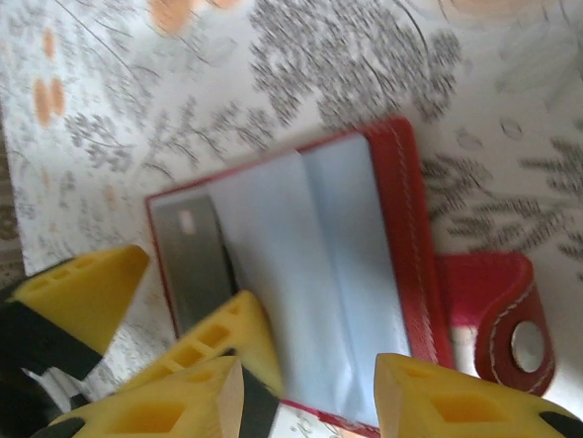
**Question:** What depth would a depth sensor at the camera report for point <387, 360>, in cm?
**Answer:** About 8.3 centimetres

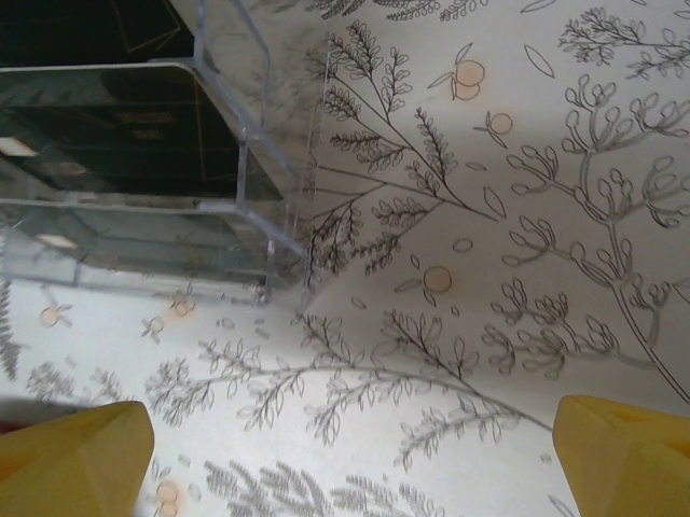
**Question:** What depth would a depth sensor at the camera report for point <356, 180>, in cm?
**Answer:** About 14.7 centimetres

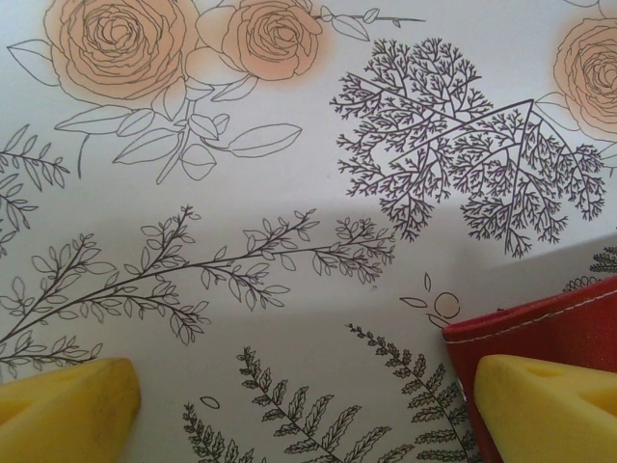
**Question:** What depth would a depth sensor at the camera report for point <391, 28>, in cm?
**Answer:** About 11.1 centimetres

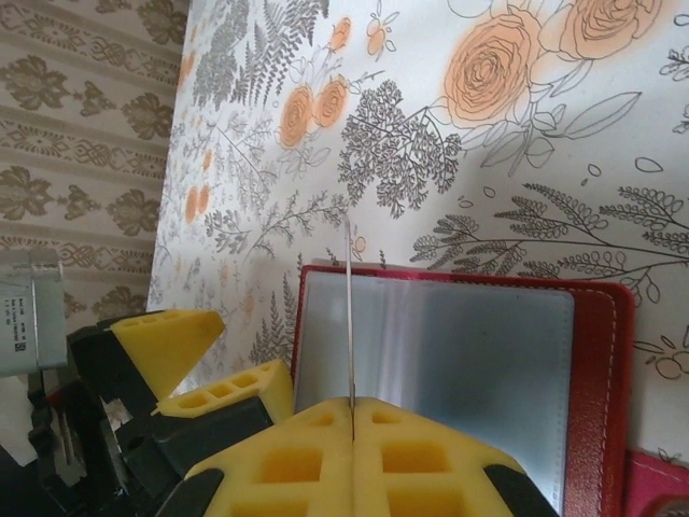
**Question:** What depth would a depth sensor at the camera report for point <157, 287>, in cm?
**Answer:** About 51.7 centimetres

